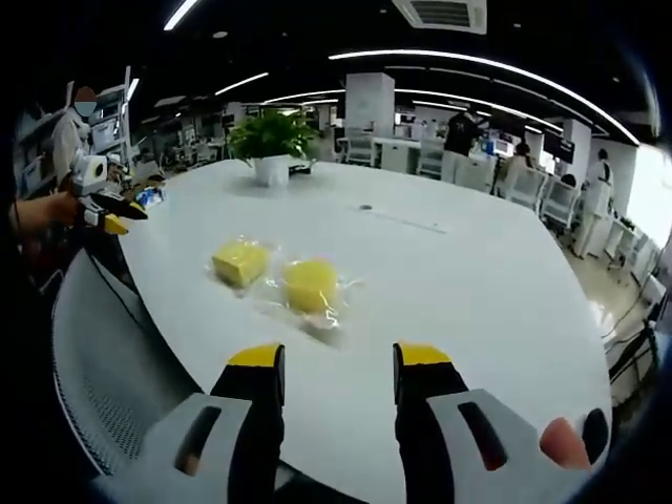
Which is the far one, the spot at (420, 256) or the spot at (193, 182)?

The spot at (193, 182)

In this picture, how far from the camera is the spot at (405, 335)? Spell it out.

Two hundred seventy-three millimetres

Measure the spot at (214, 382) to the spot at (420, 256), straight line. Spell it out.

Four hundred nineteen millimetres

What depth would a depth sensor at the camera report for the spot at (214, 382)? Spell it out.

Two hundred millimetres

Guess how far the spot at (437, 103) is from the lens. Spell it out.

Four thousand six hundred sixty-five millimetres

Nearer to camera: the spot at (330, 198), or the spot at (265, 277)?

The spot at (265, 277)

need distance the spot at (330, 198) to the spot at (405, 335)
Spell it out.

Five hundred forty-four millimetres

